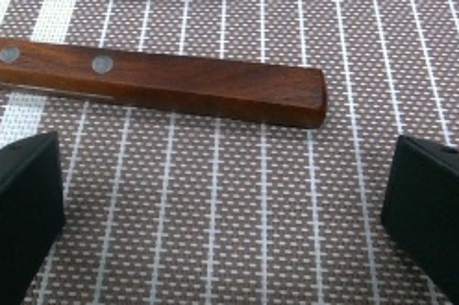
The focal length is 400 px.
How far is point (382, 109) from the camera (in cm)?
11.5
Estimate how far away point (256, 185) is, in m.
0.10
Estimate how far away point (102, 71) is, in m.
0.11
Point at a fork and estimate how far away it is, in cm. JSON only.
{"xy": [152, 82], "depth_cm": 11.0}
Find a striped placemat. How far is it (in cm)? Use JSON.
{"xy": [235, 0], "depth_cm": 13.6}
